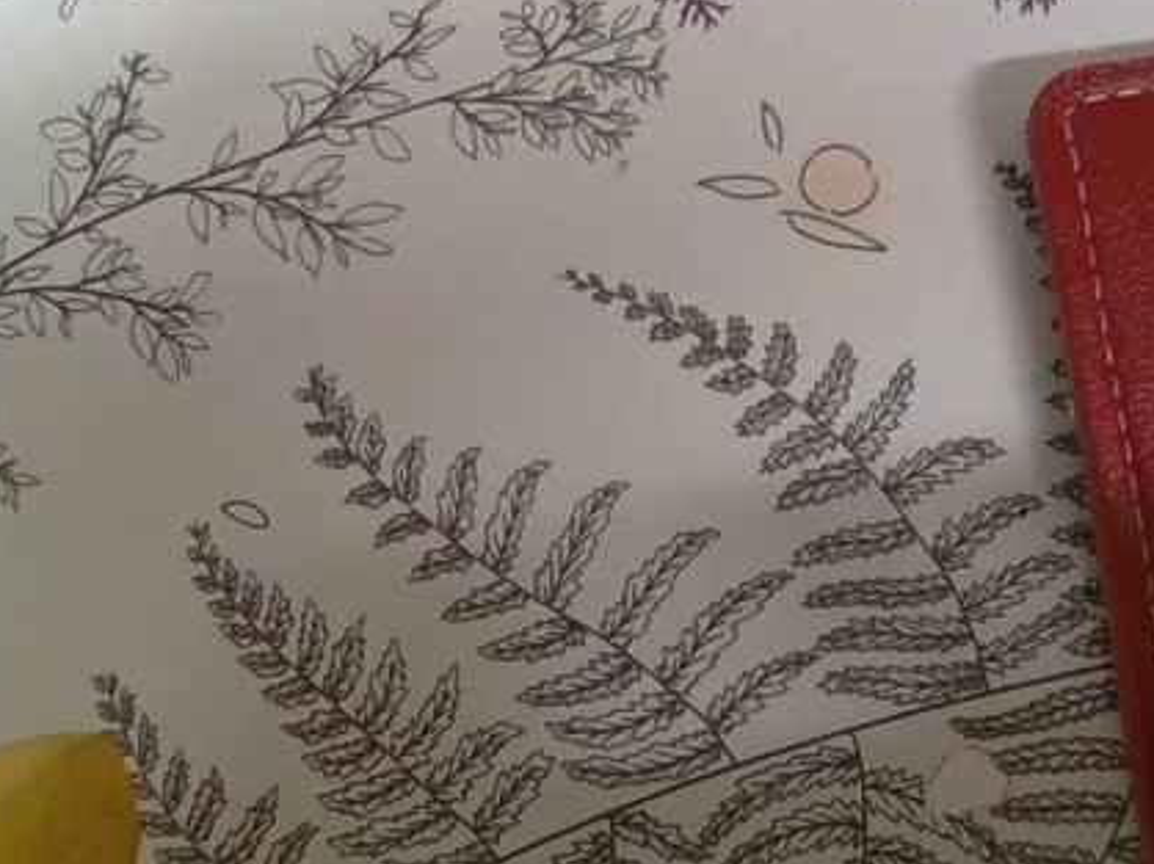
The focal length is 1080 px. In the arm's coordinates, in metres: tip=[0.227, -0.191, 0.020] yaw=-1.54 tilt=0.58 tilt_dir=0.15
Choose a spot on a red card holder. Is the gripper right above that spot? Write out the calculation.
Red card holder: at (1113, 133)
Spot straight below the gripper: (669, 754)
Error right in the image ≈ 0.042 m
Error up in the image ≈ 0.056 m
Image right, in the arm's axes = (cos(yaw), sin(yaw)) = (cos(-1.54), sin(-1.54)) = (0.031, -1.000)
Image up, in the arm's axes = (-sin(yaw), cos(yaw)) = (1.000, 0.031)
Move = error right × image right + error up × image up = 0.042 × (0.031, -1.000) + 0.056 × (1.000, 0.031) = (0.057, -0.040) m
New position = tip + move = (0.227, -0.191) + (0.057, -0.040) = (0.284, -0.231) m
Length of the move = √(0.057² + (-0.040)²) = 0.070 m
Lined up (within 0.02 m)? 0.070 ≥ 0.02, so no
